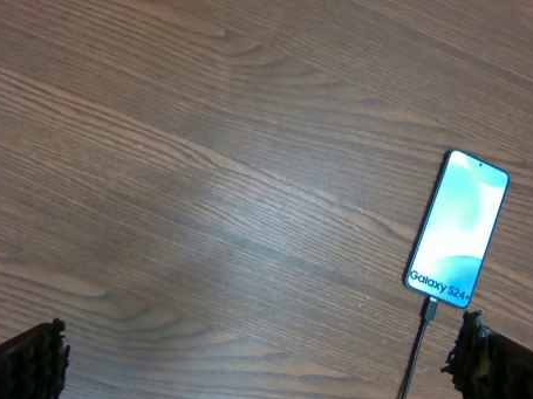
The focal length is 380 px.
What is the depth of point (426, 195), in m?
0.405
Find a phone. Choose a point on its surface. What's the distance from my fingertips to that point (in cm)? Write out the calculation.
Where the fingertips would meet: pixel (245, 346), depth: about 9.5 cm
Phone: pixel (452, 243), depth: about 39.7 cm
Ahead = object depth - fingertip depth = 39.7 - 9.5 = 30.2 cm
Right of the fingertips: about 21.4 cm
Down from the fingertips: about 0.0 cm
Straight-line distance = sqrt(ahead^2 + right^2 + down^2) = sqrt(30.2^2 + 21.4^2 + 0.0^2) = 37.0 cm
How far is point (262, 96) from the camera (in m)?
0.388
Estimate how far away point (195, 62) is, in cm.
38.0
